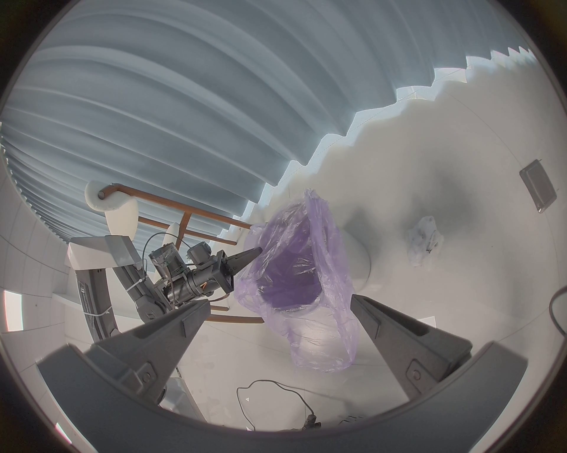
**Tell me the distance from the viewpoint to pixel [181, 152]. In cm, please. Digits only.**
57.8

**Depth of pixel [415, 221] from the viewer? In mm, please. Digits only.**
317

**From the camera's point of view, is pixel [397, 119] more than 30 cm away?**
Yes.

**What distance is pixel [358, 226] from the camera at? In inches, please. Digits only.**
17.1

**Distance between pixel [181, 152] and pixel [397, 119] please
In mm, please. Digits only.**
883

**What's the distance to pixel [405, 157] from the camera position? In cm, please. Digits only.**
35.5

